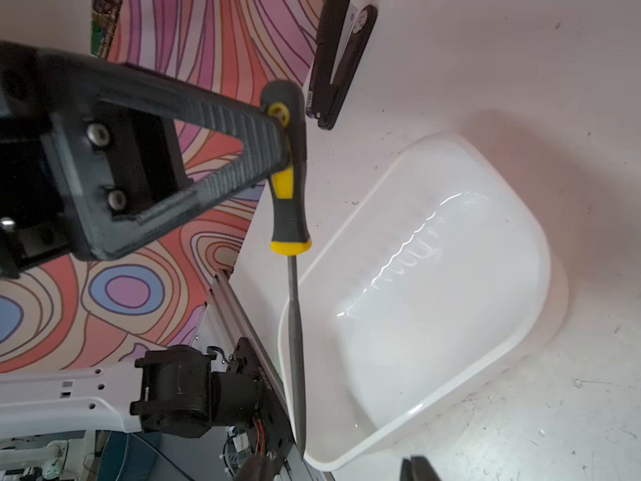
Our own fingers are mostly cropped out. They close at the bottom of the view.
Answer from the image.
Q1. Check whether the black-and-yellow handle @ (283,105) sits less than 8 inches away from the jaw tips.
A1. Yes.

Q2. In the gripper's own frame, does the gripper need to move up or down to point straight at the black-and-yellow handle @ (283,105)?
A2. Up.

